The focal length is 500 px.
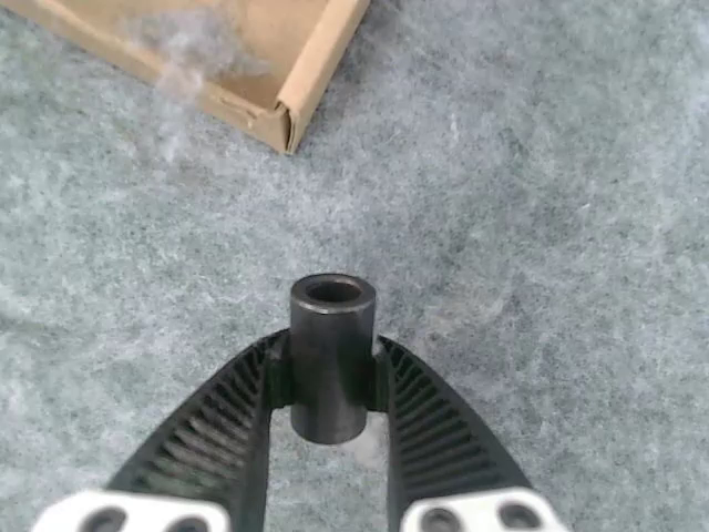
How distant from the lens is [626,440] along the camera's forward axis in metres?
0.156

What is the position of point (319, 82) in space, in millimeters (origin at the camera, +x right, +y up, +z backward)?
(-12, 46, -126)

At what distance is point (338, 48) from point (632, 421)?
5.54 inches

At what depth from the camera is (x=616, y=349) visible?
157 millimetres

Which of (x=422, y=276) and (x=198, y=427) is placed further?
(x=422, y=276)

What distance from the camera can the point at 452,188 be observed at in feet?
0.508

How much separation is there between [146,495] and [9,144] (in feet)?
0.387

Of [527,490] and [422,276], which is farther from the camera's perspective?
[422,276]

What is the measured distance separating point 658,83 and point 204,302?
0.524 ft

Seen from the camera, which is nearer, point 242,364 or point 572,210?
point 242,364

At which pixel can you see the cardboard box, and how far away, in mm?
[290, 112], 113 mm

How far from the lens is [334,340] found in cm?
11.1

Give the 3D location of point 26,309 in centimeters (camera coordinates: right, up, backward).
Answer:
(-9.6, -1.2, -14.1)

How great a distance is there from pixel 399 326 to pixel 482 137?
2.53 inches

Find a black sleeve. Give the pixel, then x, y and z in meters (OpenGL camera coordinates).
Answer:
[329,334], at (-0.008, -0.015, -0.110)

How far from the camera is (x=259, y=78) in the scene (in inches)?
5.92

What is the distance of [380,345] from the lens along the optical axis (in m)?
0.125

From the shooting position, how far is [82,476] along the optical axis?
0.459 feet

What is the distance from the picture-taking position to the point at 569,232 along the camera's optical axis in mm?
157
